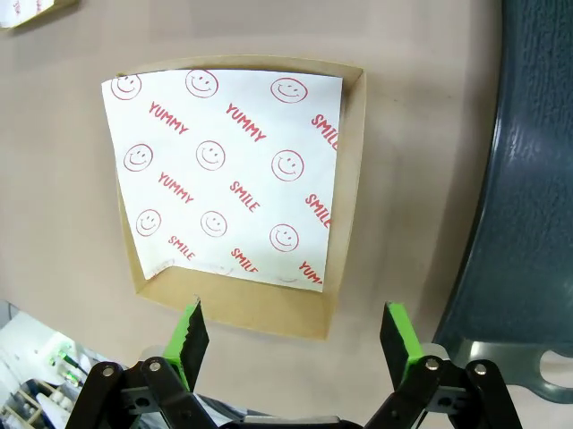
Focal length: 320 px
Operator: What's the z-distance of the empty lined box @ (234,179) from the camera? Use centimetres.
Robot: Somewhere near 18.5 cm.
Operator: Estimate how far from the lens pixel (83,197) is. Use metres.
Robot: Roughly 0.226 m from the viewpoint.
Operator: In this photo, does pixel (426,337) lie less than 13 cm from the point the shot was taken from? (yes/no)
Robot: no
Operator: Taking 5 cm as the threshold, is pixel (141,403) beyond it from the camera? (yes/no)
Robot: yes
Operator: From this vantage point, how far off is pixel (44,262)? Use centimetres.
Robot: Its depth is about 27.1 cm.
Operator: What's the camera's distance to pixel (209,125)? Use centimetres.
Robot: Approximately 17.0 cm.
